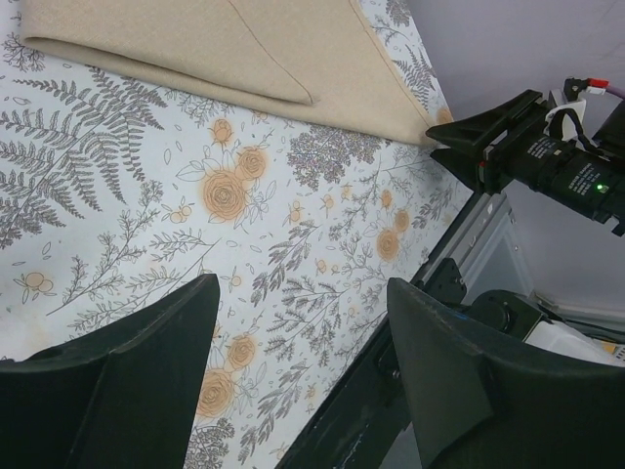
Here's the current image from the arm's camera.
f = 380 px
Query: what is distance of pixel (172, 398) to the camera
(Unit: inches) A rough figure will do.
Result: 4 in from the camera.
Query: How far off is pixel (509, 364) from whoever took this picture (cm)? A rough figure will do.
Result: 6 cm.
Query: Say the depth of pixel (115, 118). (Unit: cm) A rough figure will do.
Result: 28 cm from the camera.
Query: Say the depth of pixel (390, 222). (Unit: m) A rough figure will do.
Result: It's 0.47 m away.
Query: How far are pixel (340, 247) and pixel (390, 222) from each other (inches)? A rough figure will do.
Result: 3 in or so.
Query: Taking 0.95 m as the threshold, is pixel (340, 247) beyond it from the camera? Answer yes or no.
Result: No
